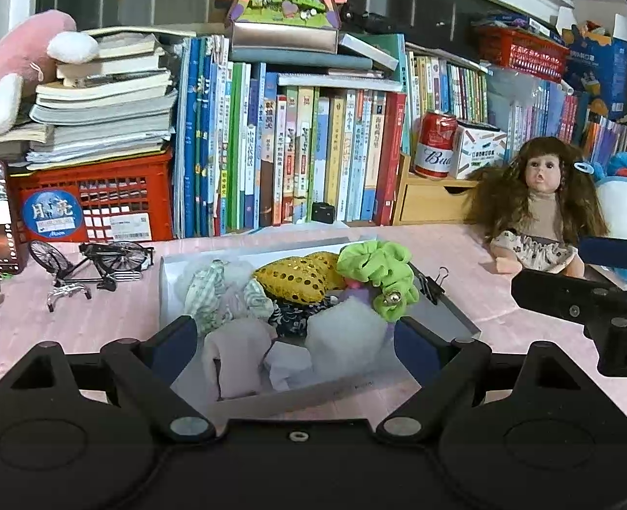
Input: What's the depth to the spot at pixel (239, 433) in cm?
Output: ~6.0 centimeters
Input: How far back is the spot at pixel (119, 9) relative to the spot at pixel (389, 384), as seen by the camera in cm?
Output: ~24.4 centimeters
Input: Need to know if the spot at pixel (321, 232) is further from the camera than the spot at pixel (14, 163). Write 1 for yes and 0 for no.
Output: 1
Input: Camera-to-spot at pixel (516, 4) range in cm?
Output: ~64.0 centimeters
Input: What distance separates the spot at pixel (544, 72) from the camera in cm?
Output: ~60.8 centimeters
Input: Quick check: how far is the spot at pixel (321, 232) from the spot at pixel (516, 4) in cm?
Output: ~76.7 centimeters
